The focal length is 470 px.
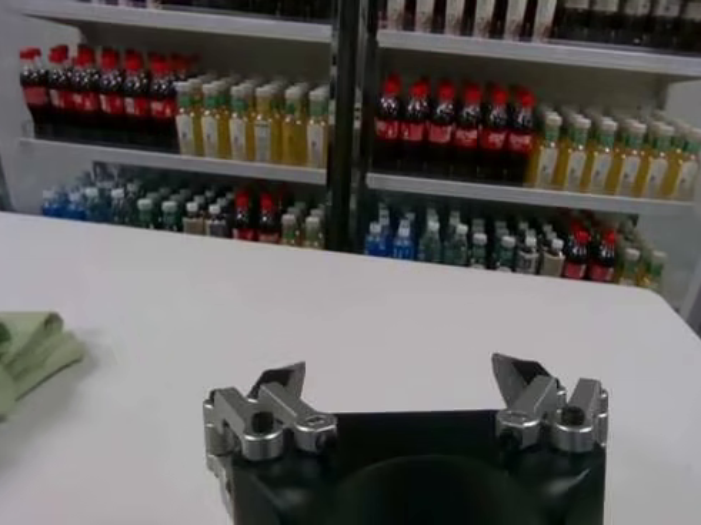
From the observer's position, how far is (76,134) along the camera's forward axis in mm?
1420

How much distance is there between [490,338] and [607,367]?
109 mm

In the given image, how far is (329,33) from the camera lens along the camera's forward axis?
121.2 centimetres

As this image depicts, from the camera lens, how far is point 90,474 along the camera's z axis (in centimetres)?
30.1

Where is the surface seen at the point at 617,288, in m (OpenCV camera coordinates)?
(0.335, 0.033, 0.564)

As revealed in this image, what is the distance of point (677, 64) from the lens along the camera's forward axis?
1.10 metres

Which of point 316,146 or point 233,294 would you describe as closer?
point 233,294

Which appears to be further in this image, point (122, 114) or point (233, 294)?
point (122, 114)

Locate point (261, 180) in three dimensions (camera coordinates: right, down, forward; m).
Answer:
(-0.278, -0.261, 1.544)

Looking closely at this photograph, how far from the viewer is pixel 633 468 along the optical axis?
0.31 meters

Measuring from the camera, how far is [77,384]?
375 mm

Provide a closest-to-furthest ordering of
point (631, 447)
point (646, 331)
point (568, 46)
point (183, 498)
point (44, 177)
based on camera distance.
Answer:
point (183, 498) → point (631, 447) → point (646, 331) → point (568, 46) → point (44, 177)

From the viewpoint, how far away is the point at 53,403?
355 millimetres

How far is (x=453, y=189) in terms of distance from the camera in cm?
126.4

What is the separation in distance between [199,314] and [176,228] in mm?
1086

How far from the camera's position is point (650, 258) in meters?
1.27

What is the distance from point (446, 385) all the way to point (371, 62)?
99.1cm

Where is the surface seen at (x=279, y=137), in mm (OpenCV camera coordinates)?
(-194, -346, 1338)

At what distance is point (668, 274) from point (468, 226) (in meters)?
0.61

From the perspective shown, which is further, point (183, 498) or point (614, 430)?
point (614, 430)

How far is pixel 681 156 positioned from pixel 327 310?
3.855ft

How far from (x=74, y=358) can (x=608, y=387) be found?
446 millimetres

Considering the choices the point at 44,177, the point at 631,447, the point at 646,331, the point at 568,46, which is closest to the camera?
the point at 631,447
